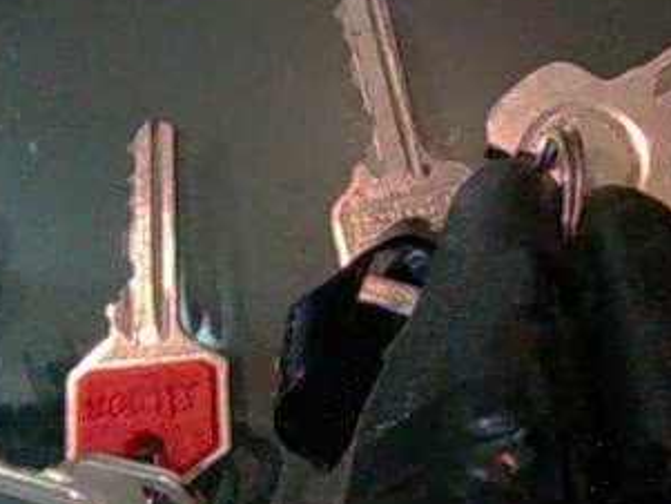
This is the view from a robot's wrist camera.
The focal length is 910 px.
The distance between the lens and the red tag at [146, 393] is 12.6 cm.
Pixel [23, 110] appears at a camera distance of 15.3 cm.
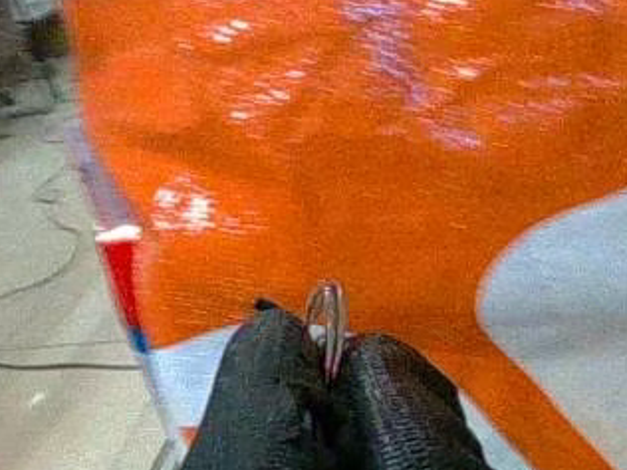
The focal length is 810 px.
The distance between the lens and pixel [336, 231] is 16.2 cm.
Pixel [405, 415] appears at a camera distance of 7.3 cm.
